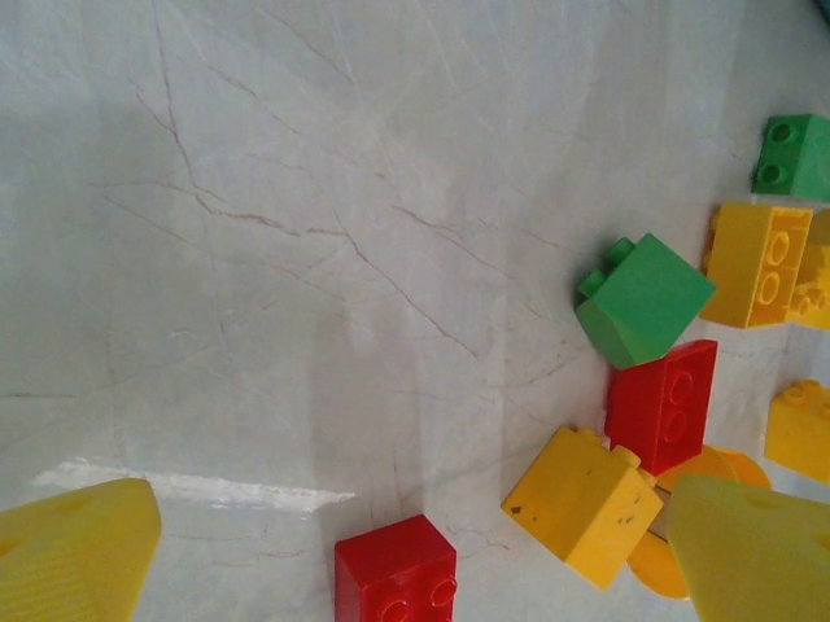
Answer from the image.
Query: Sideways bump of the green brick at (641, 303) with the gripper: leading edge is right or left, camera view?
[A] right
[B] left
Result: A
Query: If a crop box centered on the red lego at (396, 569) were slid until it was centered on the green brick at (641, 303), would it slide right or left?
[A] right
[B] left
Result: A
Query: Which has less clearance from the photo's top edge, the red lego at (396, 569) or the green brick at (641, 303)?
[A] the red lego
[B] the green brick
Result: B
